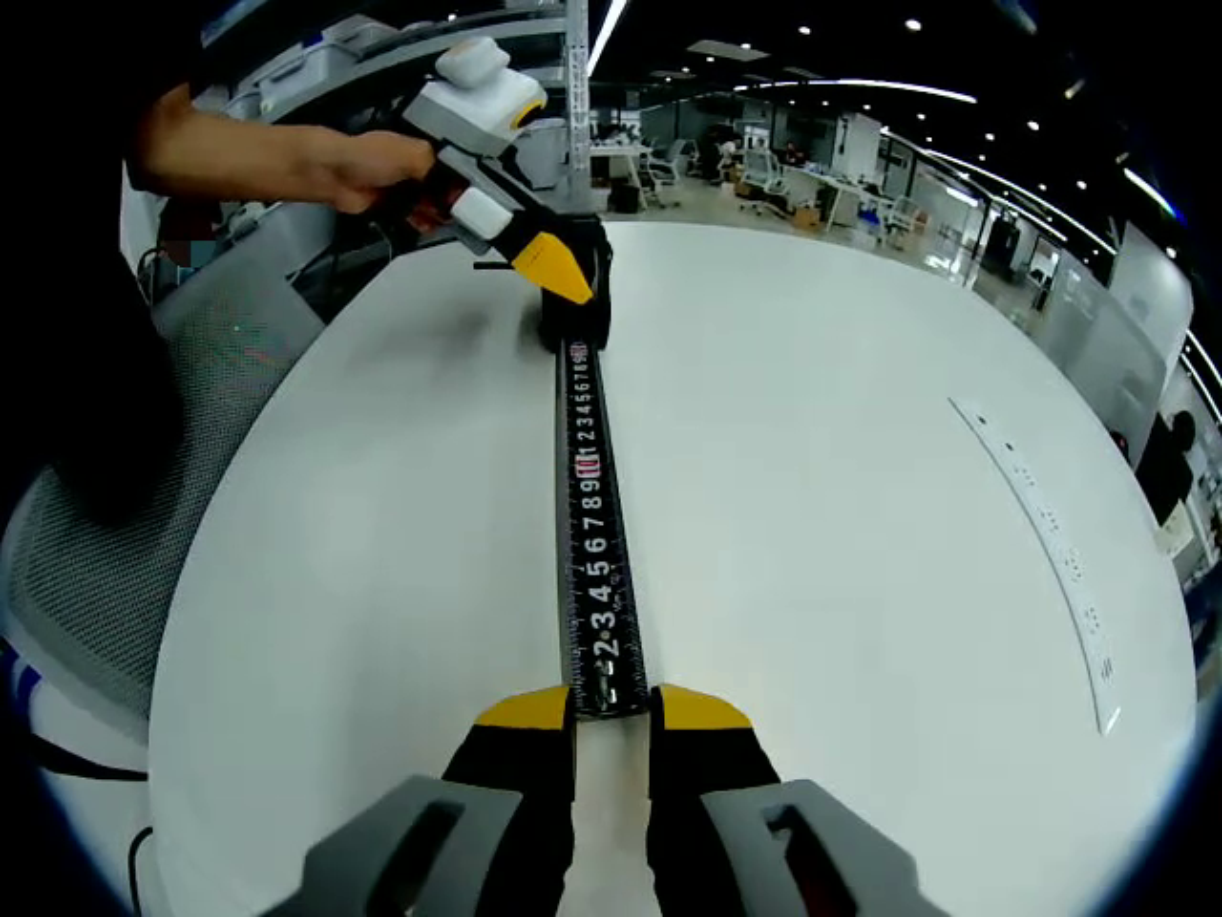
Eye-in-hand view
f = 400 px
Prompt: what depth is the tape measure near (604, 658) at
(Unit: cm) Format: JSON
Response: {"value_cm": 11.6}

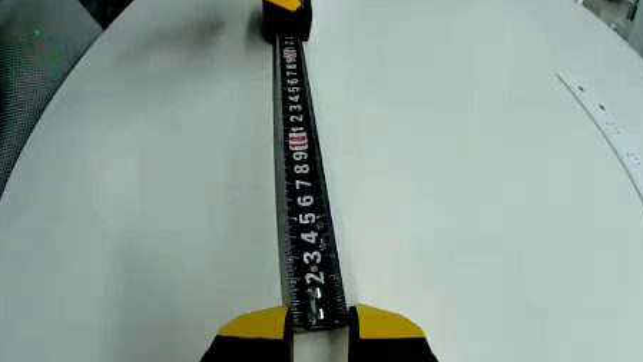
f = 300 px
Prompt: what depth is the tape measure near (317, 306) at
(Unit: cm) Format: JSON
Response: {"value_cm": 11.0}

